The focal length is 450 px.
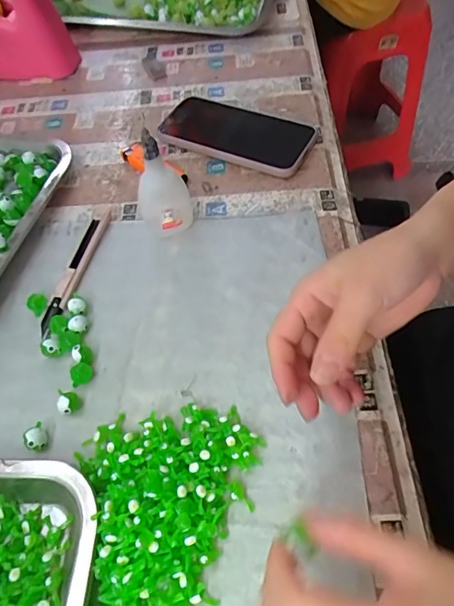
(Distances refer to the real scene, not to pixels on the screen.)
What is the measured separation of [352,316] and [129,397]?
0.577 feet

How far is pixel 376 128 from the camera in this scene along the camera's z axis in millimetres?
1747

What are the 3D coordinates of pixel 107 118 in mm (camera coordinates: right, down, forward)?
(-144, -223, 541)

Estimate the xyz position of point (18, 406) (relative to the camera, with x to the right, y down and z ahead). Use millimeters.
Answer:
(-156, 77, 335)

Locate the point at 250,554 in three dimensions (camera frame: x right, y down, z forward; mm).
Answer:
(14, 148, 264)

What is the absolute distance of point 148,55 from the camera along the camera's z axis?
595mm

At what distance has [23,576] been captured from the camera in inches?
10.27

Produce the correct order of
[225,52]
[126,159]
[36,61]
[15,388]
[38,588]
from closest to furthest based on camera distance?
1. [38,588]
2. [15,388]
3. [126,159]
4. [225,52]
5. [36,61]

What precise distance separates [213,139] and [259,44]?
20.5cm

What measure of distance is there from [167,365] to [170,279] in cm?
8.5

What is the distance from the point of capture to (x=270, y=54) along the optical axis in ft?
1.89

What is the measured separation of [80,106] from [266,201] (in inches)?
11.51

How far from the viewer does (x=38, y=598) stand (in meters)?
0.26

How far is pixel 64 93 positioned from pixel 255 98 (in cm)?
24.3

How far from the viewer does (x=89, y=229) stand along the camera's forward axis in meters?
0.41

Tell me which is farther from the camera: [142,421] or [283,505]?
[142,421]

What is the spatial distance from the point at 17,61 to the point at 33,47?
5.2cm

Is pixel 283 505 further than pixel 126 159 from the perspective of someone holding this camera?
No

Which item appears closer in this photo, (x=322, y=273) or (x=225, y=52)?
(x=322, y=273)

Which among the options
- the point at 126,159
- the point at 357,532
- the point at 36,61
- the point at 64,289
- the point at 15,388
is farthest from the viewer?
the point at 36,61

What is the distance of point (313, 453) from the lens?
294 millimetres

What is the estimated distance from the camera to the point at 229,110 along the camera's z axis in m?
0.50

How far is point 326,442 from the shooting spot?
0.30 m
